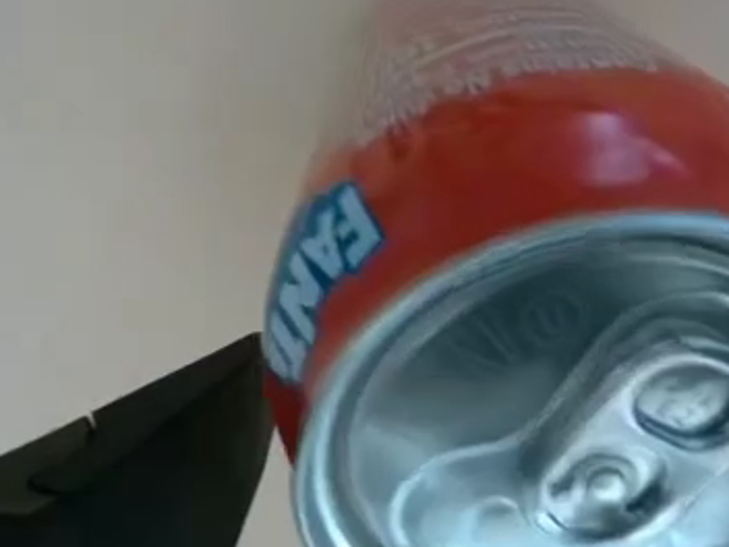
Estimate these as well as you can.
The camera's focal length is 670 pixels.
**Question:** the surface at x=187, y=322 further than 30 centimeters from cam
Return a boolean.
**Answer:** False

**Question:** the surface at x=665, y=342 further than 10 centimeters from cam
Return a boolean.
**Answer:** False

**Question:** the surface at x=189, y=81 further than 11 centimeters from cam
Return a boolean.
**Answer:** True

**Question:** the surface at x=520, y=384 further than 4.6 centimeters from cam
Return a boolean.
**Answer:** True

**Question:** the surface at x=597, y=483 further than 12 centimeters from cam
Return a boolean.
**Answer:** False

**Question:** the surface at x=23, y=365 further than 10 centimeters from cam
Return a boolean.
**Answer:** True

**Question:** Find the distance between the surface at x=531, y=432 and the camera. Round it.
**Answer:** 8 centimeters

